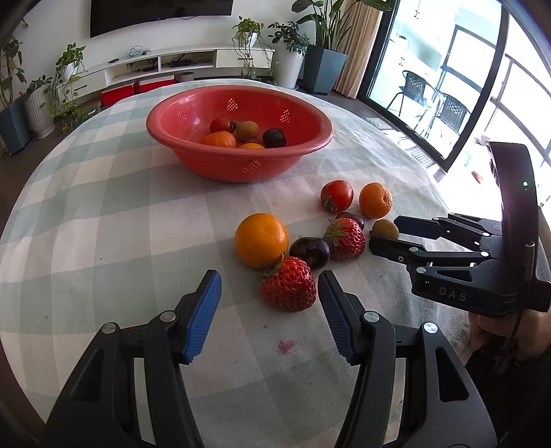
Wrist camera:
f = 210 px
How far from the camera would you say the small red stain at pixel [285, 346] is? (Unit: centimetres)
12.9 centimetres
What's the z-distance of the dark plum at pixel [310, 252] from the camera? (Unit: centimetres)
15.3 centimetres
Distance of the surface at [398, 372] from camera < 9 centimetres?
No
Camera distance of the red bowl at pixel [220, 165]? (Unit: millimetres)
177 millimetres
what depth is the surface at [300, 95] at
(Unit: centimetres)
46.1 centimetres
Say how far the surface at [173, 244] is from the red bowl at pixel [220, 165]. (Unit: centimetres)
7.8 centimetres
